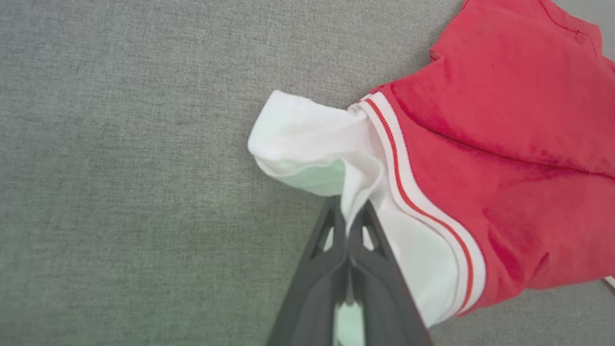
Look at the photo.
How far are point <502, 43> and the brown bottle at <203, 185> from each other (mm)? not in frame
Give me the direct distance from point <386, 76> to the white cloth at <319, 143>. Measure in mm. 73
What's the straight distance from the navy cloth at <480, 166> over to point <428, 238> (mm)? not in view
